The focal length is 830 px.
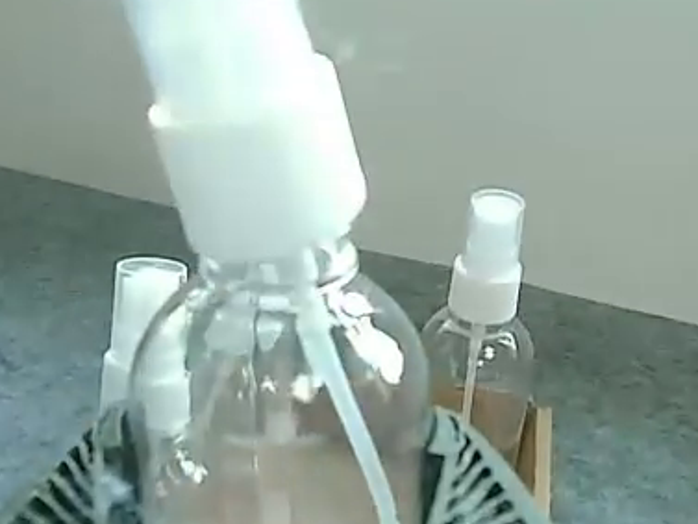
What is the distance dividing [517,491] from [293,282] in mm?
37

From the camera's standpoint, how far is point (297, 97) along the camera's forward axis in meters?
0.090

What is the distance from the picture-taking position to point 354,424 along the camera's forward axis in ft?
0.344

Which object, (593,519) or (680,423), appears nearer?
(593,519)

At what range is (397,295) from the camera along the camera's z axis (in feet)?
1.587

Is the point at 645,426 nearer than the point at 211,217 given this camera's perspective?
No

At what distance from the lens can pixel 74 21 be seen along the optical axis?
21.09 inches

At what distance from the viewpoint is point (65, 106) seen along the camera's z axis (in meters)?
0.566

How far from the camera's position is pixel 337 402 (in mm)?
104

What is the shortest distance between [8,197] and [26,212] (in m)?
0.029

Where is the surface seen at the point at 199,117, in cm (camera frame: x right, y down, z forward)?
(-1.6, -1.5, 8.9)

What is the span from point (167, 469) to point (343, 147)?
4.8 centimetres

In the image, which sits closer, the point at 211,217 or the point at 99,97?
the point at 211,217

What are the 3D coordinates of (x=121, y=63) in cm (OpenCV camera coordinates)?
(-14.8, -12.9, 53.7)

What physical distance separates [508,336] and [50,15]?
0.403 metres

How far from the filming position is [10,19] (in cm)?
55.2

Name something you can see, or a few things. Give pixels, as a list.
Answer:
- clear bottle (273, 437)

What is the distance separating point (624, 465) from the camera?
371 mm
